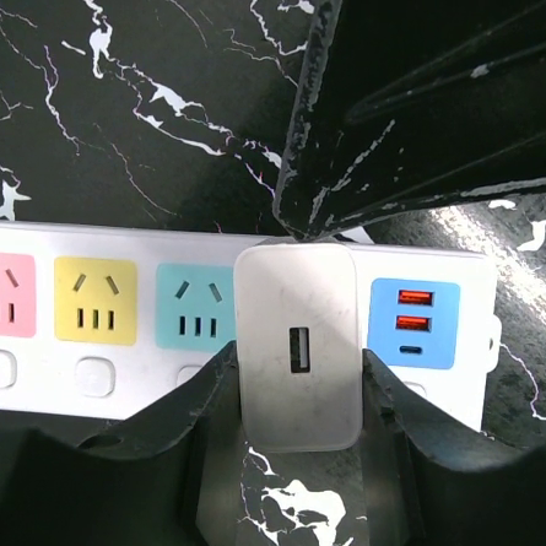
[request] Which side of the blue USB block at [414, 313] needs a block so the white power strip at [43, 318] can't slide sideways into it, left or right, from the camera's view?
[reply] Left
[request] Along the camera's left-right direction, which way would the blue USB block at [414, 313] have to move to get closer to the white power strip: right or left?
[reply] Left
